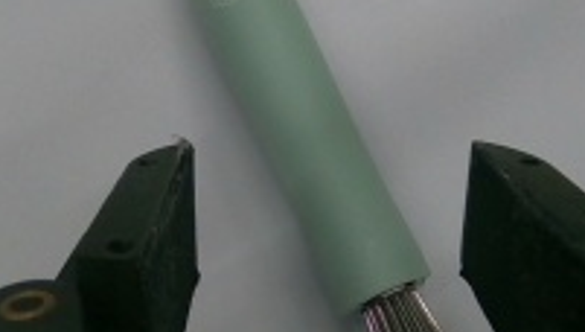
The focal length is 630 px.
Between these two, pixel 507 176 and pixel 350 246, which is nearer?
pixel 507 176

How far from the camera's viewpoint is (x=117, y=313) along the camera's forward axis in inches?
2.86

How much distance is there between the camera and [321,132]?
0.471 feet

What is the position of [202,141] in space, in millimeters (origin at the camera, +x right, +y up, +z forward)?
(-24, 7, 167)

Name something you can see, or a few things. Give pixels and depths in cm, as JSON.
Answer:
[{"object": "mint-green handle", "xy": [298, 97], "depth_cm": 14.6}]

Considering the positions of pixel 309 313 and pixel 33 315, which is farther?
pixel 309 313

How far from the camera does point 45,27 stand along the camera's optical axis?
17.4cm

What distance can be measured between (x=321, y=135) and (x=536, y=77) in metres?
0.072

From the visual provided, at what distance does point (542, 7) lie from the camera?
0.184 m

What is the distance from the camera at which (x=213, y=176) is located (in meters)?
0.164

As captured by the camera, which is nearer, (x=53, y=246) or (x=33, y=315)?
(x=33, y=315)

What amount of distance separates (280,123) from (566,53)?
0.089 m

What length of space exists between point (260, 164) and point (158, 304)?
9.0cm

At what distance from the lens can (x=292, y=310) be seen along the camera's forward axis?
6.13 inches

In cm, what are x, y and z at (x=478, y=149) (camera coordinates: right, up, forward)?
(2.9, 0.3, 10.0)

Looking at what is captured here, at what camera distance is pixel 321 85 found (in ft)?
0.485

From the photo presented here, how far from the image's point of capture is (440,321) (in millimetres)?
158

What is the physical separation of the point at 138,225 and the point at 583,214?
0.183ft
